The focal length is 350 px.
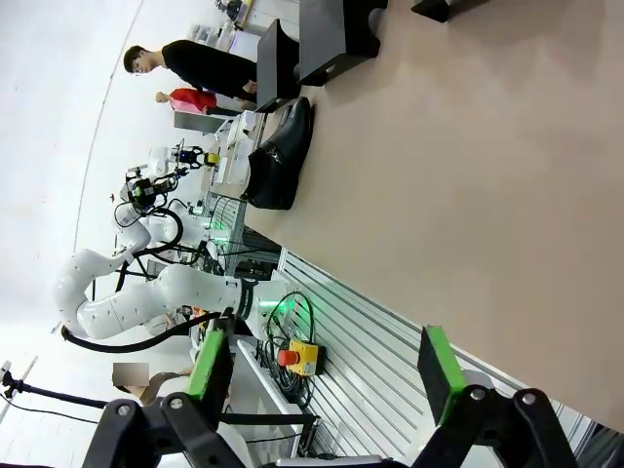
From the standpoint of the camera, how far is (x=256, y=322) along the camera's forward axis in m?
1.025

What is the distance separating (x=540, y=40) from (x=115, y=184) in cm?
530.7

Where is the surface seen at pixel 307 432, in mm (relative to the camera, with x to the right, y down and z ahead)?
(-13, 456, 757)

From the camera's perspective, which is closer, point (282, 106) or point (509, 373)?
point (509, 373)

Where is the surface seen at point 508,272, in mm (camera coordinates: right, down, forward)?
(172, 28, 278)

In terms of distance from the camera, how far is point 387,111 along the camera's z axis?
50.2cm

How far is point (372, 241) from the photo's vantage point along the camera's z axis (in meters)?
0.483

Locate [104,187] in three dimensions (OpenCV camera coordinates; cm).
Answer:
(-300.9, -76.8, 446.6)

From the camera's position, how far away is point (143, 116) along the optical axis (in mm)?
4641

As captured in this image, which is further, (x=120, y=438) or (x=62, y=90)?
(x=62, y=90)

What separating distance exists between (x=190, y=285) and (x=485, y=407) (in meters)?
0.927

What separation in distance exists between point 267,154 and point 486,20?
0.542 meters

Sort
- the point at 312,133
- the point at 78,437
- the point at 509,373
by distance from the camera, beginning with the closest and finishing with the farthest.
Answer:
1. the point at 509,373
2. the point at 312,133
3. the point at 78,437

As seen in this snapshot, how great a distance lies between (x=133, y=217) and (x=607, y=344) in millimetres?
1247

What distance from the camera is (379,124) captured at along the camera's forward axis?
1.698 feet

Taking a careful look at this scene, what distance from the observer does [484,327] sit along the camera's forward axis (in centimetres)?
29.0

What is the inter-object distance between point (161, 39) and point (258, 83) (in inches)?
197.29

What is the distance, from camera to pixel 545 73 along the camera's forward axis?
25.4 cm

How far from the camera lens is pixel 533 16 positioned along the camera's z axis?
0.260 m

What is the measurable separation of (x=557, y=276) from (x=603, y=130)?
0.125 metres

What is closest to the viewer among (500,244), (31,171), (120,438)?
(120,438)

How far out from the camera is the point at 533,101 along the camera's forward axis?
0.268 metres

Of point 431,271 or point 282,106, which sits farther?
point 282,106
